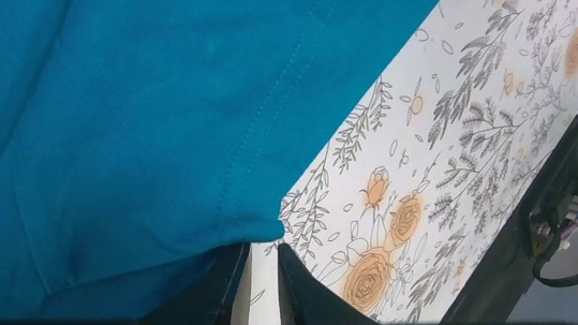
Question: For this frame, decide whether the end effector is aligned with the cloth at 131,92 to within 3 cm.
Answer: No.

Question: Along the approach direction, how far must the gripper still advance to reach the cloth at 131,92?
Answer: 1.2 cm.

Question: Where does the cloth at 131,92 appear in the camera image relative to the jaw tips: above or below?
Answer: Above.

